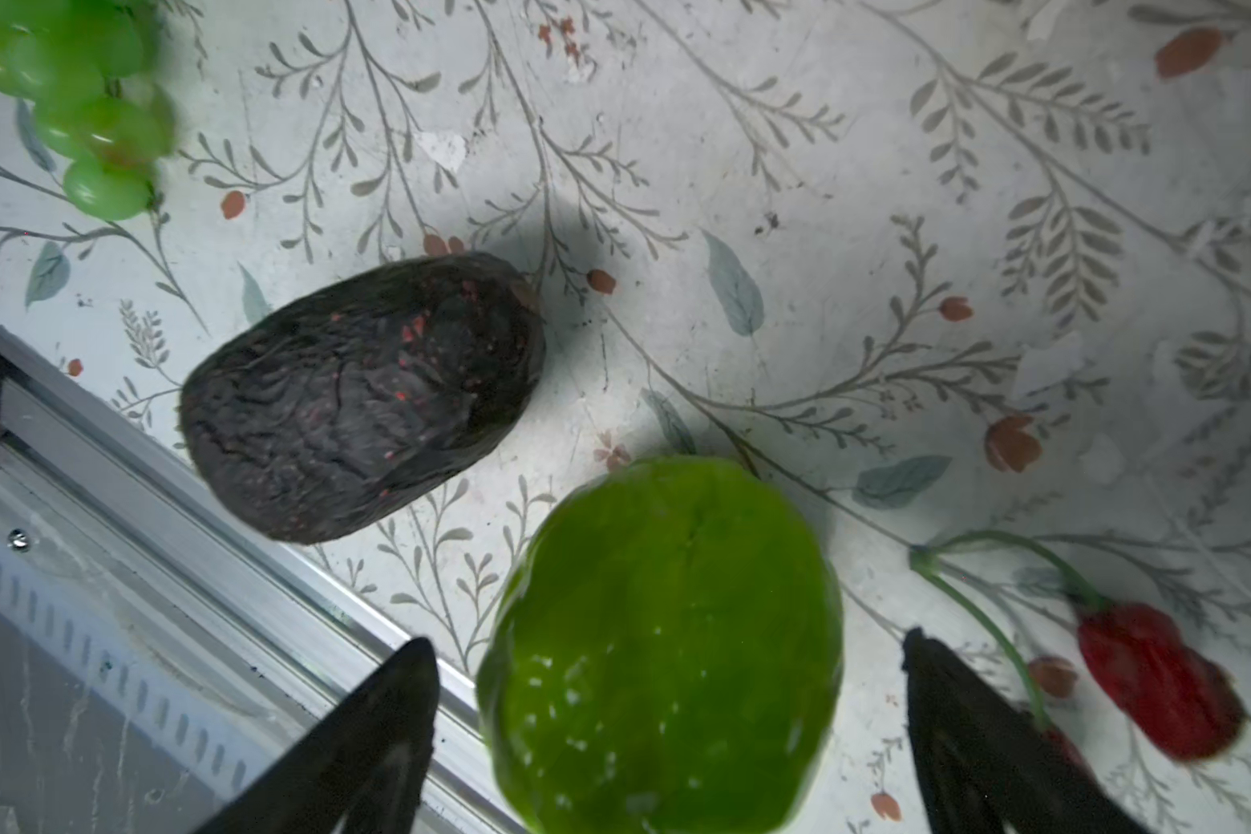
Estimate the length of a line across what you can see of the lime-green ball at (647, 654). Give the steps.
Actual size ≈ 6.6 cm
Opposite edges: (485, 654), (842, 654)
Apparent size = 842 - 485 = 357 px
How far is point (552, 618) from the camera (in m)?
0.094
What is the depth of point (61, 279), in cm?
19.7
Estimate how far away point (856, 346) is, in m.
0.130
